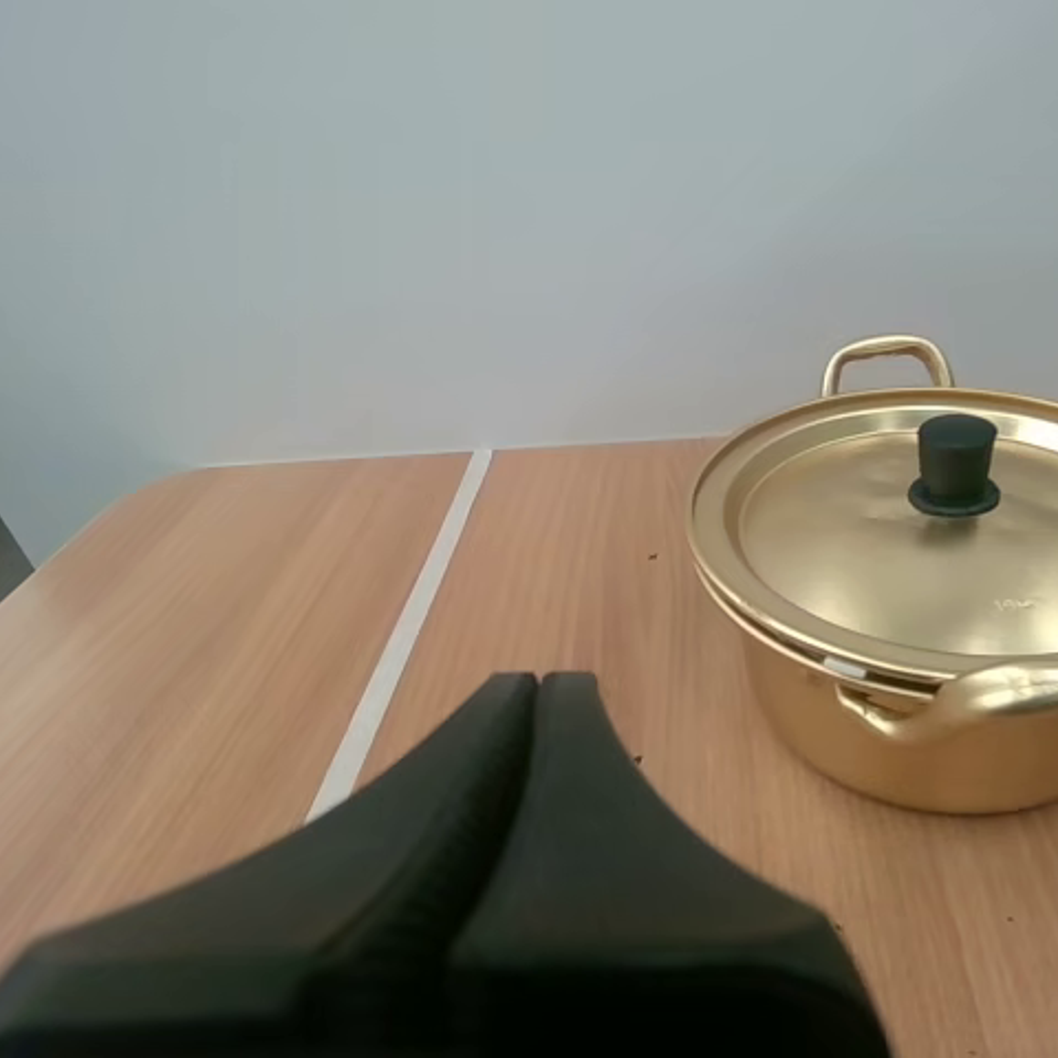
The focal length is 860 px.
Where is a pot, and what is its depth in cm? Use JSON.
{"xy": [940, 739], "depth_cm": 21.4}
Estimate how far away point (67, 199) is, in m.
0.44
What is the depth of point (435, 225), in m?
0.44
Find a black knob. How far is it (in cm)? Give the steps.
Position in the image: (955, 466)
Opposite edges: (954, 413), (954, 516)
Span in the image = 516 - 413 = 103 px
Actual span ≈ 3.3 cm
Distance = focal length · actual span / span in the image = 860 · 3.3 / 103 = 27.6 cm
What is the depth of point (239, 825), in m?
0.29
